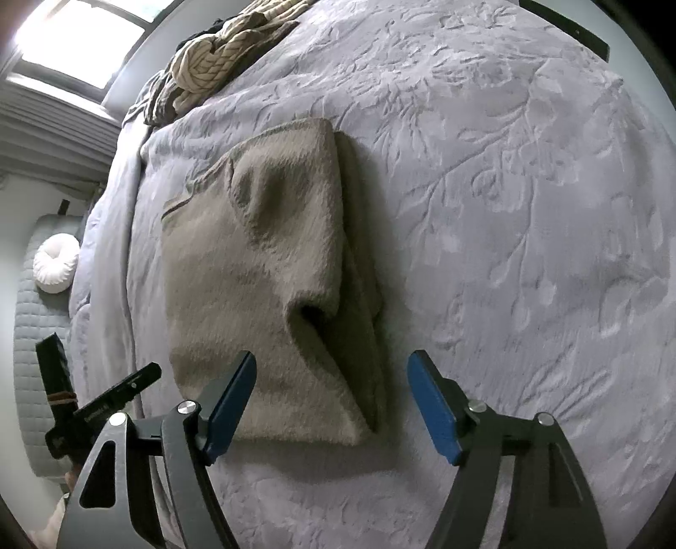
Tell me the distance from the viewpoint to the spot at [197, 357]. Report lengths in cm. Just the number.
19.8
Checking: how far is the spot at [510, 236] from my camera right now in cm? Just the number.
11.7
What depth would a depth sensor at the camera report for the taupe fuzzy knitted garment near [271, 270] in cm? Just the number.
17.5
